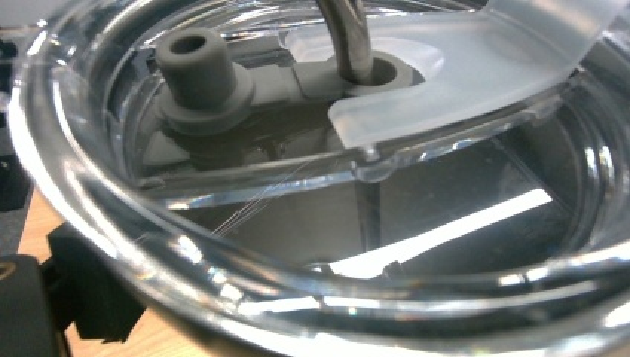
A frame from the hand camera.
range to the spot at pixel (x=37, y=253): 12.3 inches
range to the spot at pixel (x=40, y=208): 13.7 inches
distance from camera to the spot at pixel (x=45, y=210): 13.7 inches
